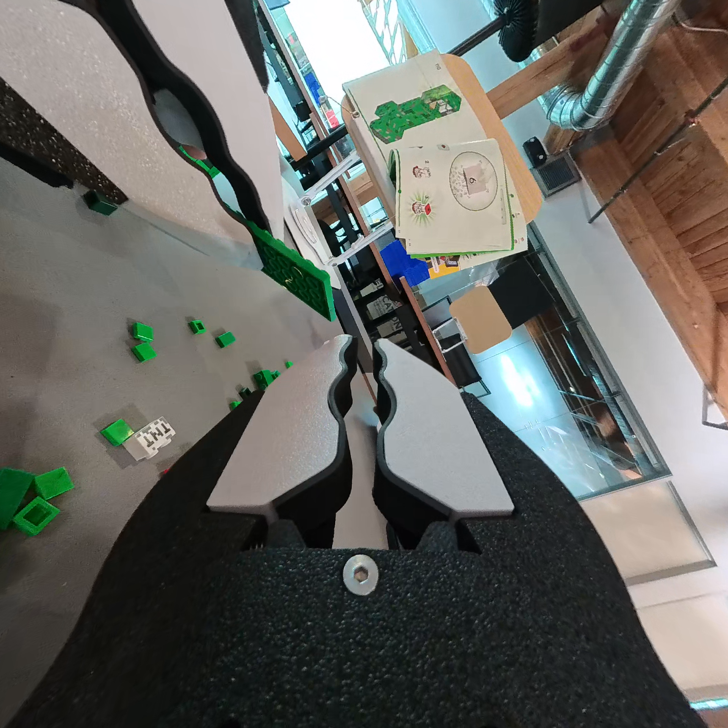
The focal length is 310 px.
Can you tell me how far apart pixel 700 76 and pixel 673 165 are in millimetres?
893

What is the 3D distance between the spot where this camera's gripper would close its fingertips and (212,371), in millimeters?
107

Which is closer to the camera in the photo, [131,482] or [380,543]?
[131,482]

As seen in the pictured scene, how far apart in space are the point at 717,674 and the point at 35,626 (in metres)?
5.667

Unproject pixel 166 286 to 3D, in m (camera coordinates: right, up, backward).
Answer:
(-0.120, 0.047, -0.186)

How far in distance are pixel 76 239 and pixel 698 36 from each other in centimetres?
382.7

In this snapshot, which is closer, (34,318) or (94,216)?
(34,318)

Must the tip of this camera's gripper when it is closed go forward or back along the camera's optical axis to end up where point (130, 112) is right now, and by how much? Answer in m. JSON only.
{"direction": "back", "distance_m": 0.059}

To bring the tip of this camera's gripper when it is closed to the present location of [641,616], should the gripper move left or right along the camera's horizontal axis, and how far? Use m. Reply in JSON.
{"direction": "right", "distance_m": 2.958}

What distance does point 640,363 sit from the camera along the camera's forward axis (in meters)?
3.268

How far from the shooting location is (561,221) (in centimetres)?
346.6

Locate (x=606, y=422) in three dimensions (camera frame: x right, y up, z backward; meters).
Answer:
(2.735, -0.664, -3.440)

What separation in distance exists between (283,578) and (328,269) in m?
0.574

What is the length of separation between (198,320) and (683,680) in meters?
5.625

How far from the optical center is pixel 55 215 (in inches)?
5.54

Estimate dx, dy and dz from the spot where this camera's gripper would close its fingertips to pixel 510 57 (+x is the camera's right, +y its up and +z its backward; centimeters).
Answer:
(82.4, 171.0, -157.1)

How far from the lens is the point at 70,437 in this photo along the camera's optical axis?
110mm

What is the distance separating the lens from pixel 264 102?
0.109m

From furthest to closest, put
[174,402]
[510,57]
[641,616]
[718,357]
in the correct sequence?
[641,616] > [718,357] > [510,57] > [174,402]

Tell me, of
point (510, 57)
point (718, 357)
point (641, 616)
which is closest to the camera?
point (510, 57)

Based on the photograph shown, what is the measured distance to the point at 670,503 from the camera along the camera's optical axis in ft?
10.593

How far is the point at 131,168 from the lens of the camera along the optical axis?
89mm

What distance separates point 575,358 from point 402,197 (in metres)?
3.915

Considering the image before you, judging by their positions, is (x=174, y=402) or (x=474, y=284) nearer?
(x=174, y=402)

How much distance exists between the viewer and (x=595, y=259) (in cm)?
337.3

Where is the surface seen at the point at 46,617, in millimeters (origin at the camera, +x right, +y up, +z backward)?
(-90, -72, -87)

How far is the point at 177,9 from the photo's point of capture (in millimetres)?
84
